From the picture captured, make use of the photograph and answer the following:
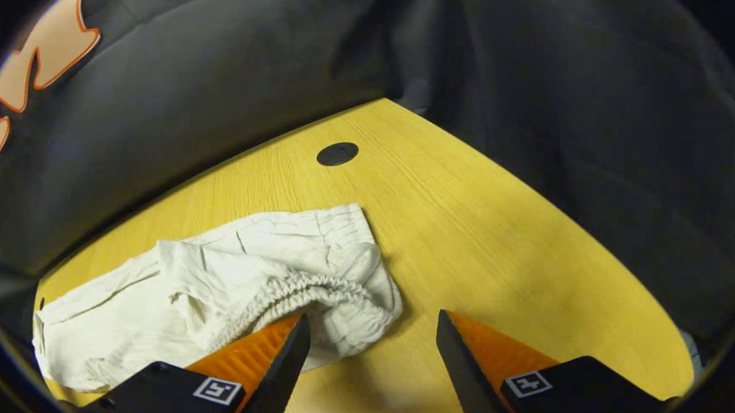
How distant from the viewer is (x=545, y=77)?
37.7 centimetres

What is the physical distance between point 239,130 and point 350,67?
21.4 cm

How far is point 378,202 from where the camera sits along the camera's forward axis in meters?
0.27

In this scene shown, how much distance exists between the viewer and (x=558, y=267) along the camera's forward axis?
17.3 centimetres

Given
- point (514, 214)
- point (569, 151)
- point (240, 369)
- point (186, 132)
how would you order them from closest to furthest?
point (240, 369) → point (514, 214) → point (186, 132) → point (569, 151)

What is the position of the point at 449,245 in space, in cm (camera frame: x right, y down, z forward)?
(6.7, 3.6, 21.4)

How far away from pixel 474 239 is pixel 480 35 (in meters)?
0.51

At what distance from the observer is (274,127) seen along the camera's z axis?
40.3 centimetres

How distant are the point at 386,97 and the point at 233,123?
273mm

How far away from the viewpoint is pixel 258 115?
1.234 feet

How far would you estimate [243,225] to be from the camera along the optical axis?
258 mm

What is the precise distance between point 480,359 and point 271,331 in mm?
102

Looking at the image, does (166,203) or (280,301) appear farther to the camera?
(166,203)

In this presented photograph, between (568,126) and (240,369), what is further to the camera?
(568,126)

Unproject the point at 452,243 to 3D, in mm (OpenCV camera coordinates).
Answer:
(71, 35, 215)

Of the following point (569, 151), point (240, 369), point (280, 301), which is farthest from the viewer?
point (569, 151)

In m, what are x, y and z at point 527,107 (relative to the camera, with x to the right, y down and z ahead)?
(0.332, -0.234, 0.455)

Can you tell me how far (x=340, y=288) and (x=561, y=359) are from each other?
0.544ft

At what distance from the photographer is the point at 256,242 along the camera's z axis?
0.24 meters

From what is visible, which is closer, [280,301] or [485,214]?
[280,301]

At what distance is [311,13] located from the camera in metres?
0.30

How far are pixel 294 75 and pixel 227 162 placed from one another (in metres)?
0.19

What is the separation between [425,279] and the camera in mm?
193
